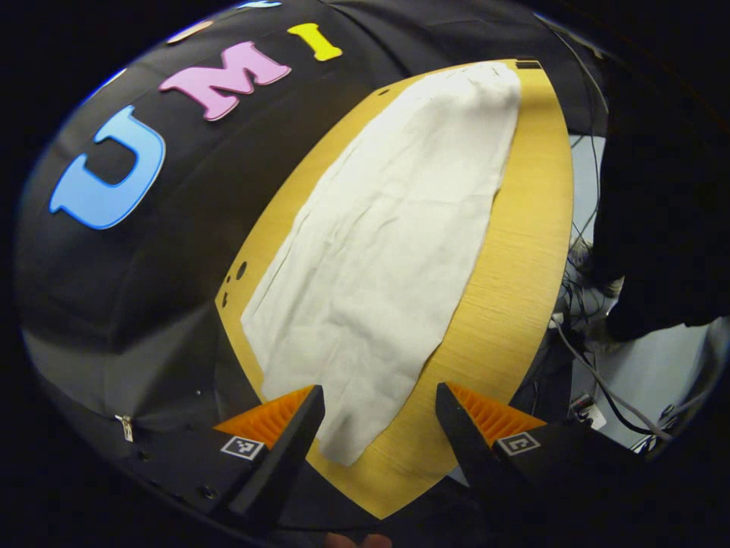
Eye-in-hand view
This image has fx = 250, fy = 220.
Of the wooden counter seen at (521, 274) and the spot at pixel (487, 105), the more remote from the camera is the spot at pixel (487, 105).
Measured from the camera, the trousers seen at (376, 251) are 0.267 meters away.
Measured from the camera, the spot at pixel (481, 412) is 0.093 meters away.
Looking through the camera, the spot at pixel (198, 345) is about 0.582 meters away.
The direct distance between the trousers seen at (376, 251) and the wooden counter seen at (521, 274) works out to 0.153 meters.
